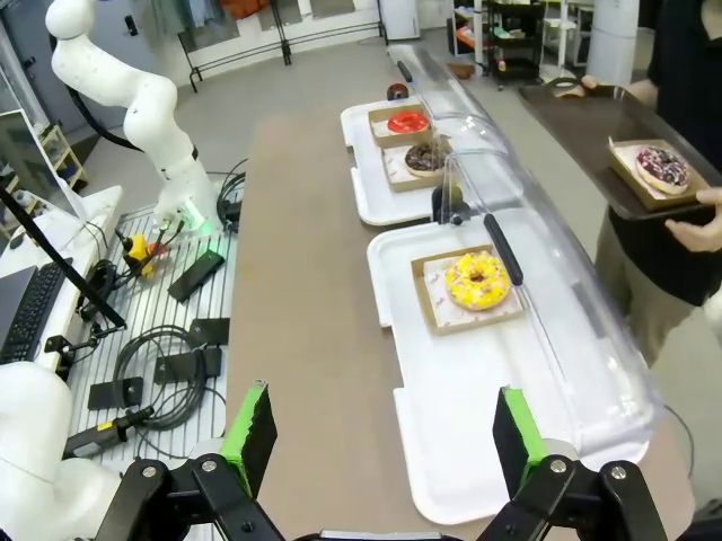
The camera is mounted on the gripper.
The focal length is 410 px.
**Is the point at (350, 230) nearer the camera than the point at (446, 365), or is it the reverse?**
point at (446, 365)

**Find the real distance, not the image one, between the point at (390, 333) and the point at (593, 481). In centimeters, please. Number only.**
51.1

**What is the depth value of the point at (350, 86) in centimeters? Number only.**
309.2

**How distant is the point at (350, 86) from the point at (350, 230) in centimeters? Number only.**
279.6

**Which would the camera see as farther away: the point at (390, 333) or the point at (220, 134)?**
point at (220, 134)

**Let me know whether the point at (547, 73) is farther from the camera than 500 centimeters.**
nope

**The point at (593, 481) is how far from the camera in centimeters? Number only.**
8.4

